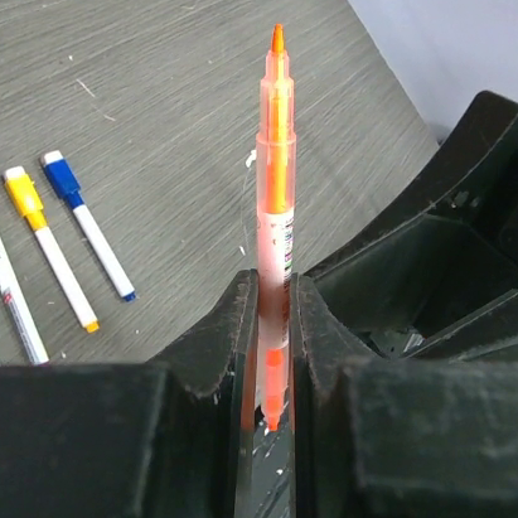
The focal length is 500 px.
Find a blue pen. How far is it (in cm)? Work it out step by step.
Position in the image: (58, 172)
Opposite edges: (48, 153), (128, 300)
Apparent size = √((128 − 48)² + (300 − 153)²) = 167 px
True size ≈ 10.9 cm
Depth = focal length × true size ÷ apparent size = 500 × 10.9 ÷ 167 = 32.6 cm
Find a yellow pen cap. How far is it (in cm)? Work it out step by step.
Position in the image: (19, 187)
Opposite edges: (11, 169), (41, 229)
Apparent size = √((41 − 11)² + (229 − 169)²) = 67 px
True size ≈ 4.1 cm
Depth = focal length × true size ÷ apparent size = 500 × 4.1 ÷ 67 = 30.6 cm
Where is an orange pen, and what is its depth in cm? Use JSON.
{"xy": [277, 136], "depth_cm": 11.8}
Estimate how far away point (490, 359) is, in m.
0.13
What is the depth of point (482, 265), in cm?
18.4
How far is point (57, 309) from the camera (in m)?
0.31
